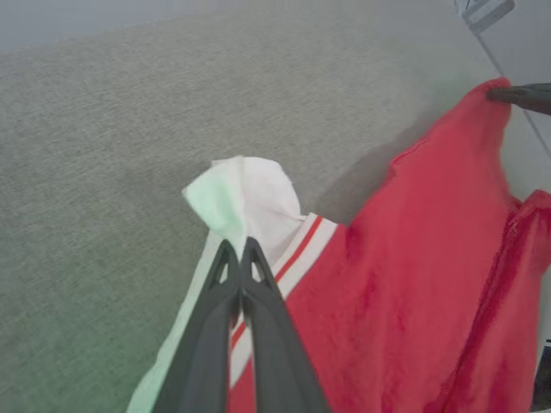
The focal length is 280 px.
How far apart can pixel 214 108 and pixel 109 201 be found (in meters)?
0.09

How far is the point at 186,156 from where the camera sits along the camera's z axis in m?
0.18

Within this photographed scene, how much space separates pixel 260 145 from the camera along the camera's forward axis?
0.676 ft

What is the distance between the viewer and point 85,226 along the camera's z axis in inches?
5.59

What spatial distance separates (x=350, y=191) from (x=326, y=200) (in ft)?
0.09

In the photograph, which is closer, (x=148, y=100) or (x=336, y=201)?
(x=148, y=100)

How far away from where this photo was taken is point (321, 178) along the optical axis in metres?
0.23

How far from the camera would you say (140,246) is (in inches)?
5.94

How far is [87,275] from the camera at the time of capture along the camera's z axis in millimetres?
135

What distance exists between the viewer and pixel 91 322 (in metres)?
0.13

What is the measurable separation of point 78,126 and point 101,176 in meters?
0.03

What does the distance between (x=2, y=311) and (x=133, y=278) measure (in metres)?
0.06

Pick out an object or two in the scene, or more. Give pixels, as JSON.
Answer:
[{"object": "garment", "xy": [423, 276]}]

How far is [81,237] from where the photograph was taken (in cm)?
14.0

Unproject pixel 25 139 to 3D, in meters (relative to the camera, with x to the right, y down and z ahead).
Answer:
(-0.139, -0.037, 0.140)

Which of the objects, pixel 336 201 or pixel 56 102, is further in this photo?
pixel 336 201

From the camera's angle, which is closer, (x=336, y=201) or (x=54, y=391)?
(x=54, y=391)

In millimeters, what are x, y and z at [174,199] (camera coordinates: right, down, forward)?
(-62, -5, 169)
